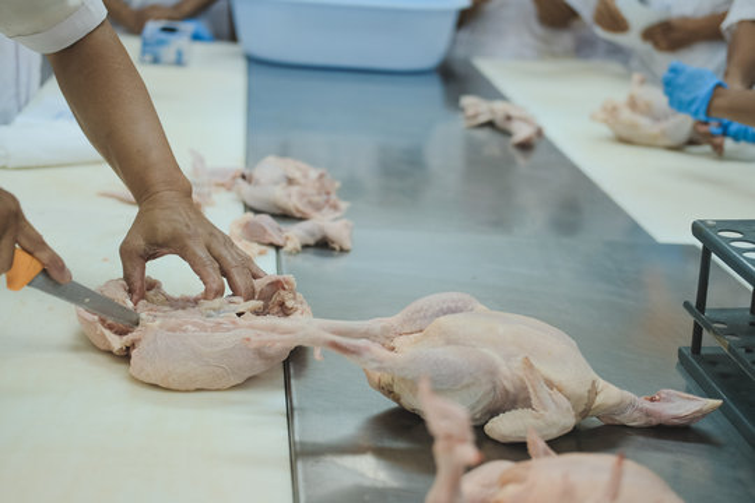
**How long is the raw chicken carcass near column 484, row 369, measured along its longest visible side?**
Roughly 0.5 m.

